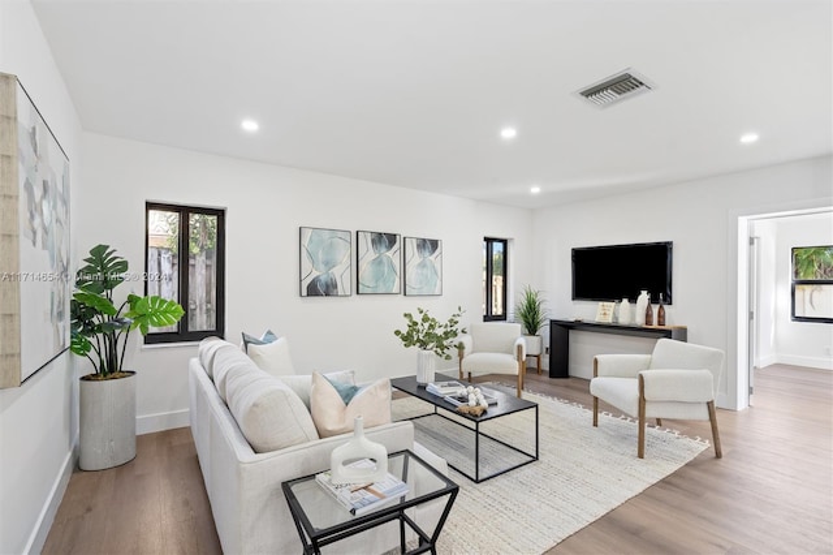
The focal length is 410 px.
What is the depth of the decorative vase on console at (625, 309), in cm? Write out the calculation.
Edges: (624, 298), (624, 324)
True span ~ 32.3 cm
Span in pixels = 324 - 298 = 26 px
Distance = focal length * true span / span in pixels = 410 * 32.3 / 26 = 509.3 cm
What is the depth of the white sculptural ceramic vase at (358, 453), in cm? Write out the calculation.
Edges: (359, 416), (358, 484)
True span ~ 26.5 cm
Span in pixels = sqrt((359 - 358)**2 + (484 - 416)**2) = 68 px
Distance = focal length * true span / span in pixels = 410 * 26.5 / 68 = 159.8 cm
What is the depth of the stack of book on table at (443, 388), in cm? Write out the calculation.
Edges: (425, 389), (466, 388)
True span ~ 33.9 cm
Span in pixels = sqrt((466 - 425)**2 + (389 - 388)**2) = 41 px
Distance = focal length * true span / span in pixels = 410 * 33.9 / 41 = 339.0 cm
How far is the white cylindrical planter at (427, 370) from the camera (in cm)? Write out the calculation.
Edges: (427, 350), (424, 385)
True span ~ 31.9 cm
Span in pixels = sqrt((427 - 424)**2 + (385 - 350)**2) = 35 px
Distance = focal length * true span / span in pixels = 410 * 31.9 / 35 = 373.7 cm
